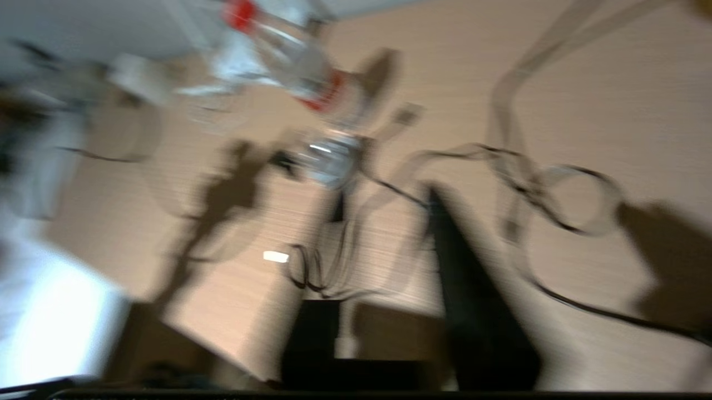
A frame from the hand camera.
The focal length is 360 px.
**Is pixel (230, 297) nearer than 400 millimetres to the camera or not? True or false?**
False

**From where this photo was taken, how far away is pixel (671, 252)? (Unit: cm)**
Approximately 29.0 centimetres

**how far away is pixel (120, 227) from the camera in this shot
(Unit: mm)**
Approximately 870 millimetres

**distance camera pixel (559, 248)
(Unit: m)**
Approximately 0.332 metres

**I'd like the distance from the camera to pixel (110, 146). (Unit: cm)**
Approximately 107.1 centimetres

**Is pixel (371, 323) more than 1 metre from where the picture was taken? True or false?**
False

